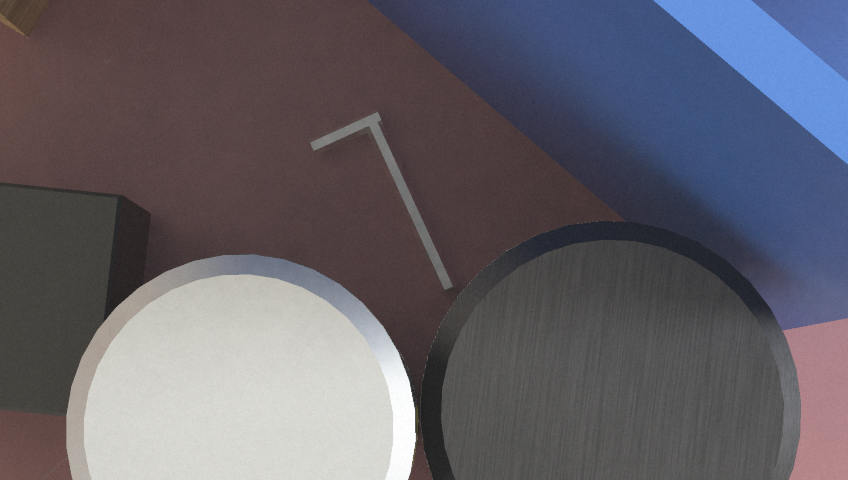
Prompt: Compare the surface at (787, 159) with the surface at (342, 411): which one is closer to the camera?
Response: The surface at (787, 159)

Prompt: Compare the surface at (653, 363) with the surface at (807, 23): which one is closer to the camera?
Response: The surface at (653, 363)

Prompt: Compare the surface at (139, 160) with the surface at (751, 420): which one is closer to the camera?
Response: The surface at (751, 420)

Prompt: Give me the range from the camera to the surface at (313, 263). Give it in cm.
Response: 52.4 centimeters

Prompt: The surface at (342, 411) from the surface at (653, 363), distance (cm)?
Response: 6.1 centimeters

